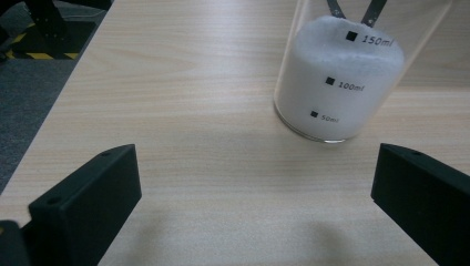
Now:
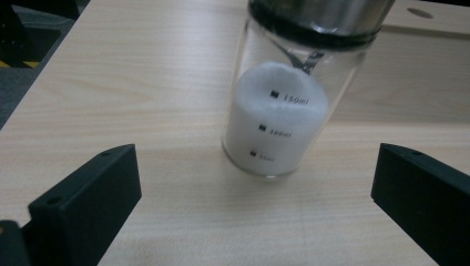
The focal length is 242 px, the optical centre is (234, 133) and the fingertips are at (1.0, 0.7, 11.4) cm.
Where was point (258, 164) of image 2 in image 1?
[319, 126]
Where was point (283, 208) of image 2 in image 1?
[339, 175]
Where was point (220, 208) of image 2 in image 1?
[274, 173]
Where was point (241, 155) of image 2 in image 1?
[299, 117]
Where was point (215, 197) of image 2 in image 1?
[270, 162]
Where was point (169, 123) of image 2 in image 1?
[216, 89]
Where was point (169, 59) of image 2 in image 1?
[210, 28]
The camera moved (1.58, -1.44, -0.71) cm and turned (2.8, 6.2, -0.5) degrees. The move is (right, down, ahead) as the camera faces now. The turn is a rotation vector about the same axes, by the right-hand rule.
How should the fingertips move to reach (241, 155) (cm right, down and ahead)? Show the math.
In image 1: (299, 117)
Lens distortion: small
Corrected for the turn = (299, 117) rotated by (-2.8, -6.2, 0.5) degrees = (272, 130)
Disparity in x = 272 - 241 = 31 px
Pixels from centre = 272 - 234 = 38 px
Depth = (focal length * move right - pixels from centre * move ahead) / disparity = (242 * 1.58 - 38 * (-0.71)) / 31 = (382.36 - (-26.98)) / 31 = 409.34 / 31 = 13.2 cm
Right of the camera = (x - centre x) * depth / focal length = (241 - 234) * 13.2 / 242 = 0.4 cm
Down from the camera = (y - centre y) * depth / focal length = (155 - 133) * 13.2 / 242 = 1.2 cm
From the fingertips = (right, down, depth) - fingertips = (0.4, 1.2, 13.2) - (1.0, 0.7, 11.4) = (-0.6, 0.5, 1.8) cm
Between the fingers? no
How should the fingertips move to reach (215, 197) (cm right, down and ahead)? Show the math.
In image 1: (270, 162)
Lens distortion: small
Corrected for the turn = (270, 162) rotated by (-2.8, -6.2, 0.5) degrees = (243, 174)
Disparity in x = 243 - 215 = 28 px
Pixels from centre = 243 - 234 = 9 px
Depth = (focal length * move right - pixels from centre * move ahead) / disparity = (242 * 1.58 - 9 * (-0.71)) / 28 = (382.36 - (-6.39)) / 28 = 388.75 / 28 = 13.9 cm
Right of the camera = (x - centre x) * depth / focal length = (215 - 234) * 13.9 / 242 = -1.1 cm
Down from the camera = (y - centre y) * depth / focal length = (197 - 133) * 13.9 / 242 = 3.7 cm
From the fingertips = (right, down, depth) - fingertips = (-1.1, 3.7, 13.9) - (1.0, 0.7, 11.4) = (-2.1, 3.0, 2.5) cm
Between the fingers? no
